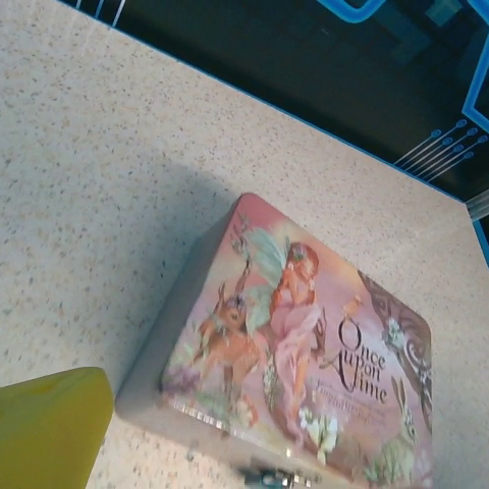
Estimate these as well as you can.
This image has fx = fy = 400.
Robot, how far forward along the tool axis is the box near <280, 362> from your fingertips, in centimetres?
14.1 cm

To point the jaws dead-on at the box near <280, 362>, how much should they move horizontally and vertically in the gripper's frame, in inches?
0.7 in to the left / 5.0 in down

